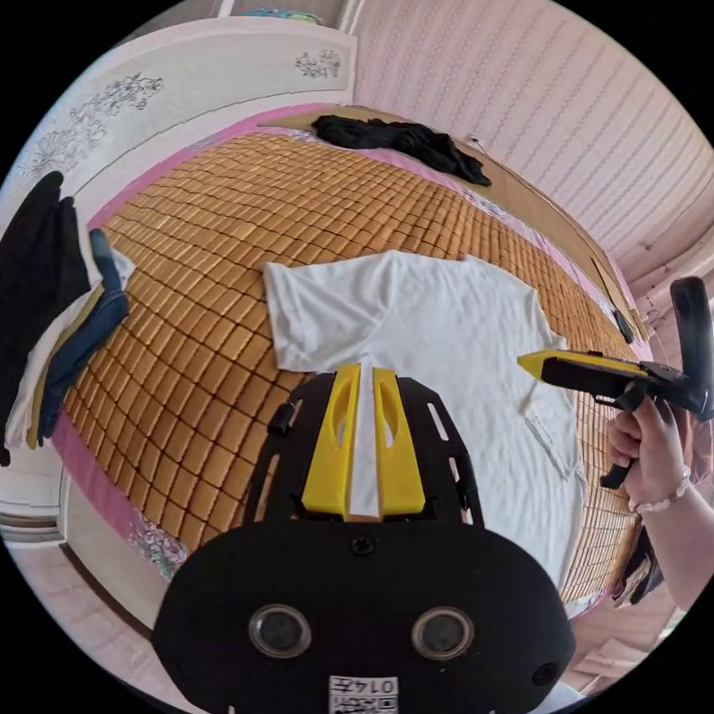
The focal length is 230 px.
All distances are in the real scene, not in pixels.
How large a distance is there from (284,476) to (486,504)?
0.922ft

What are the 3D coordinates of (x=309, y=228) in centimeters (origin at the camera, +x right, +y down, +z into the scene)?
(-8.3, -21.8, 35.2)

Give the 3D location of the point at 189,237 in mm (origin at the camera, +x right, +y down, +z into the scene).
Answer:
(-292, -207, 307)

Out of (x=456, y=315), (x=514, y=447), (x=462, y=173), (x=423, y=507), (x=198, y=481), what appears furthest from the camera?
(x=462, y=173)

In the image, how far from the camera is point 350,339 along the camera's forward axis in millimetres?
274

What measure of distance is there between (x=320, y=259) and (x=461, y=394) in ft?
0.911

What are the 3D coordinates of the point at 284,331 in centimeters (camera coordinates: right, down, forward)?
(-8.7, -3.1, 26.7)

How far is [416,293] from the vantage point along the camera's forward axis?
0.325m

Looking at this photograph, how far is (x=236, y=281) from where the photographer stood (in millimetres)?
287

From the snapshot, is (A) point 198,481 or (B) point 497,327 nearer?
(A) point 198,481

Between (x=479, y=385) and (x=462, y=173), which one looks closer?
(x=479, y=385)

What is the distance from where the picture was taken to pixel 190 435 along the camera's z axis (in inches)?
8.06

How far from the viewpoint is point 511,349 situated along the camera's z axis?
0.329 metres

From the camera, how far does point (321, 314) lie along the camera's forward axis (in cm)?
28.3

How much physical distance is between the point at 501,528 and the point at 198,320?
47.7 cm

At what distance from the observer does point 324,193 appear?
1.343 feet

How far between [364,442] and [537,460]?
0.272 meters

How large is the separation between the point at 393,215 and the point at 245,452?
0.470 m

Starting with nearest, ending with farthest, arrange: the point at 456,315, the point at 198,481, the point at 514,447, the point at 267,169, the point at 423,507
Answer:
the point at 423,507
the point at 198,481
the point at 514,447
the point at 456,315
the point at 267,169

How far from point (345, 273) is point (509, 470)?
1.174 feet

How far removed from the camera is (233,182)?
38.7 centimetres

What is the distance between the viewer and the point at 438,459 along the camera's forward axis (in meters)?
0.070

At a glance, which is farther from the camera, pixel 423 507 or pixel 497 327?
pixel 497 327
